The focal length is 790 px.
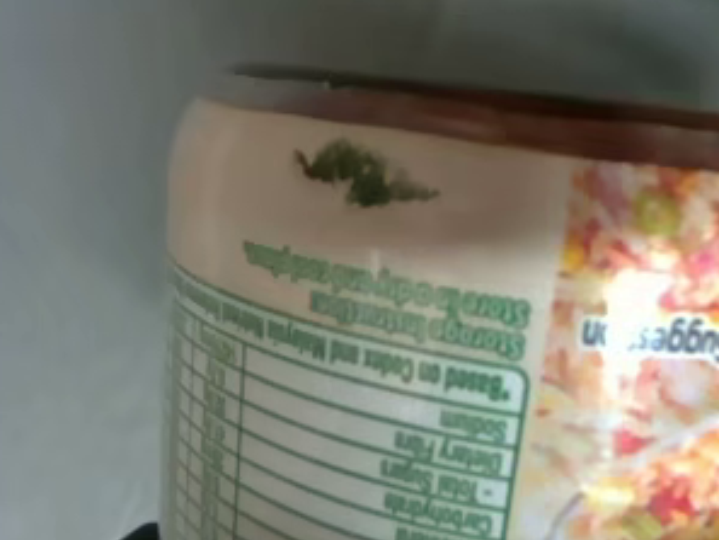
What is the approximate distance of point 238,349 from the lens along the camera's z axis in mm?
63

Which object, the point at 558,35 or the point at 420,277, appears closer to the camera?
the point at 420,277

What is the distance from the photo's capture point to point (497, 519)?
0.06 m

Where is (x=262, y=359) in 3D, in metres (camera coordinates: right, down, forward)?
(-0.007, 0.007, 0.062)

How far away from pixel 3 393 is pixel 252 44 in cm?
8.2

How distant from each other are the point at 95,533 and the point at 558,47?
0.426ft

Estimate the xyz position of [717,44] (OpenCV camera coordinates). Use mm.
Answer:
(63, -40, 132)

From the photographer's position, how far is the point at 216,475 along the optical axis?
0.218 ft

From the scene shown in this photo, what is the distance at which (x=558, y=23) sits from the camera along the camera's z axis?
0.439ft

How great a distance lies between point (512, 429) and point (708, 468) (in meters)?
0.01

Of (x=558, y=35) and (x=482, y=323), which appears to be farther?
(x=558, y=35)

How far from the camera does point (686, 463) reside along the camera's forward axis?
5.5cm

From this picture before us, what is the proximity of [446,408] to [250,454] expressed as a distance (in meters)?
0.02

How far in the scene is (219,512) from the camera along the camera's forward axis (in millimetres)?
67

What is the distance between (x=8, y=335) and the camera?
15.6cm

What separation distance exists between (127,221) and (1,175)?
0.075 feet

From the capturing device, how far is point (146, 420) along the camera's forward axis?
0.516ft

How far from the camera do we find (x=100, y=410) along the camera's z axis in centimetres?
15.8

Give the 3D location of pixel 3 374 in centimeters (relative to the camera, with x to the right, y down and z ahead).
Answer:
(-6.6, 2.0, 15.8)

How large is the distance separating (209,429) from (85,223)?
0.304ft
